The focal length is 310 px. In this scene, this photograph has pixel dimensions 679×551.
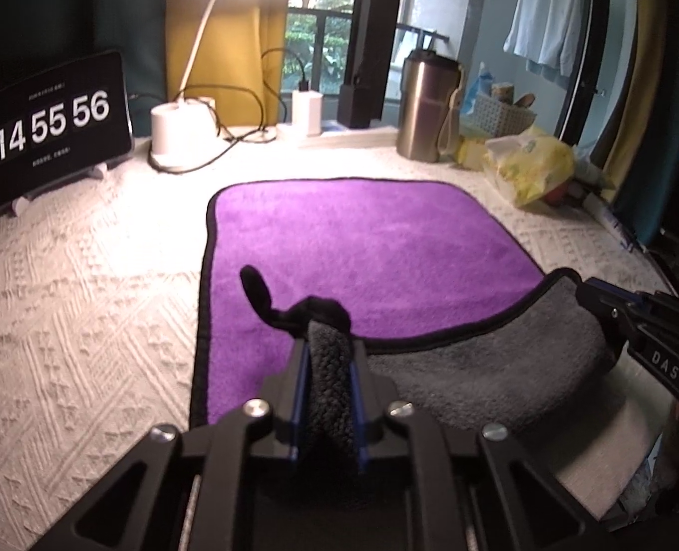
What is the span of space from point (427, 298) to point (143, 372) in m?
0.192

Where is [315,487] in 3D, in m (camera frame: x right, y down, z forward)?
(-0.008, 0.077, 0.091)

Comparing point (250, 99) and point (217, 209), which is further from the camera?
point (250, 99)

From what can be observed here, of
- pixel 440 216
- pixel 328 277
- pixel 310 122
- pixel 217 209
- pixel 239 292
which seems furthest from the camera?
pixel 310 122

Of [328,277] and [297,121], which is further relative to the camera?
[297,121]

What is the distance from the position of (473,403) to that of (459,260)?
0.486 ft

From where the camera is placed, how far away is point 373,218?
28.2 centimetres

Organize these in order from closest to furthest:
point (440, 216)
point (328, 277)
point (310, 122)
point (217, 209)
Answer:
point (328, 277)
point (217, 209)
point (440, 216)
point (310, 122)

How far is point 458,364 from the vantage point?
14.7cm

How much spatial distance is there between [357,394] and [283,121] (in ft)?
1.618

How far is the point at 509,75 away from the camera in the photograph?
180.4cm

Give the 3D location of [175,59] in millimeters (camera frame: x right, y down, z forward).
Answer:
(-227, -308, 305)

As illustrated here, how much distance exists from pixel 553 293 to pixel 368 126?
0.366 metres

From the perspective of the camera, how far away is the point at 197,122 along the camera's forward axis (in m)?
0.338

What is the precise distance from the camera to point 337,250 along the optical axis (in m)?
0.241

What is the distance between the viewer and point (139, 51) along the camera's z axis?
0.927 feet

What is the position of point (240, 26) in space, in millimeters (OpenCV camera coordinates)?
(-126, -331, 290)

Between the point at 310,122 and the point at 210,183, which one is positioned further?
the point at 310,122

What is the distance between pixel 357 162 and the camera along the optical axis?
0.389 metres

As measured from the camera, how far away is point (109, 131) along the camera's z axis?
0.296m

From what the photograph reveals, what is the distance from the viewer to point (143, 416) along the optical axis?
0.409 ft

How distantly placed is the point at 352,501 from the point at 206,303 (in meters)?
0.146

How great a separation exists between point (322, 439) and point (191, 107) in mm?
403
